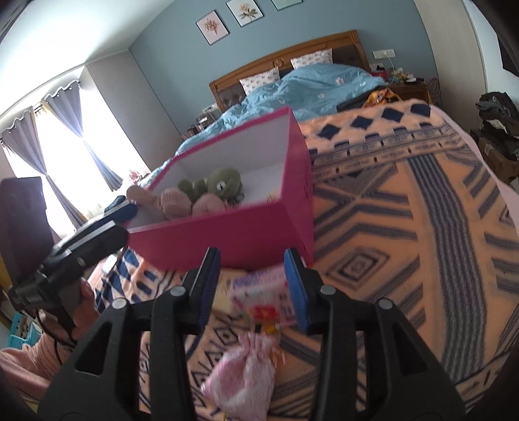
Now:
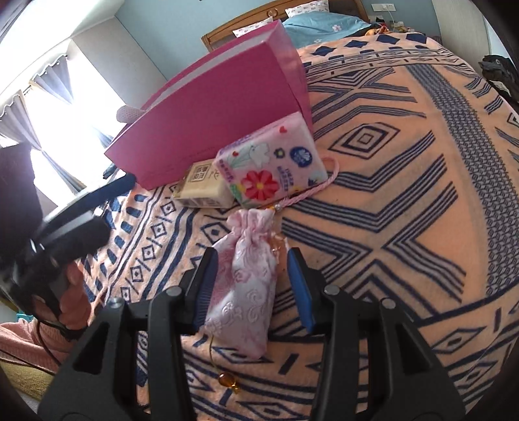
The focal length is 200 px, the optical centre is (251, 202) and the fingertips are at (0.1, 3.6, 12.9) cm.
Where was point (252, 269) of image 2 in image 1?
[258, 378]
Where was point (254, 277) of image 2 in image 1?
[259, 383]
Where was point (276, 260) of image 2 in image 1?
[275, 369]
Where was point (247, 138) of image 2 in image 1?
[257, 281]
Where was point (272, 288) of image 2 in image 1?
[271, 387]
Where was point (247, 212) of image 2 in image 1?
[255, 337]
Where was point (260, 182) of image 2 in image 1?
[265, 312]
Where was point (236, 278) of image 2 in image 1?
[247, 384]
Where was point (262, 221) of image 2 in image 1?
[266, 346]
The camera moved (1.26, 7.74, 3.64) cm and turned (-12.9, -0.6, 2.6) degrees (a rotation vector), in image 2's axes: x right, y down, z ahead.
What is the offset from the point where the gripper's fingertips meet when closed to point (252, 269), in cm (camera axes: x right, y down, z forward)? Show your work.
In image 1: (258, 378)
Lens distortion: too large to triangulate
Depth by eye ≈ 11.3 cm
Right of the camera = (x - centre x) × depth / focal length = (252 - 251) × 11.3 / 200 = 0.1 cm
Down from the camera = (y - centre y) × depth / focal length = (269 - 202) × 11.3 / 200 = 3.8 cm
Offset = (right, down, depth) - fingertips = (0.1, 3.8, 11.3) - (0.1, 3.6, 12.9) = (0.0, 0.2, -1.6) cm
Between the fingers? yes
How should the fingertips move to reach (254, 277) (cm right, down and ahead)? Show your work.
In image 1: (259, 383)
Lens distortion: too large to triangulate
Depth by eye ≈ 11.0 cm
Right of the camera ≈ 0.1 cm
Down from the camera ≈ 4.3 cm
Offset = (right, down, depth) - fingertips = (0.1, 4.3, 11.0) - (0.1, 3.6, 12.9) = (0.0, 0.7, -1.9) cm
Between the fingers? yes
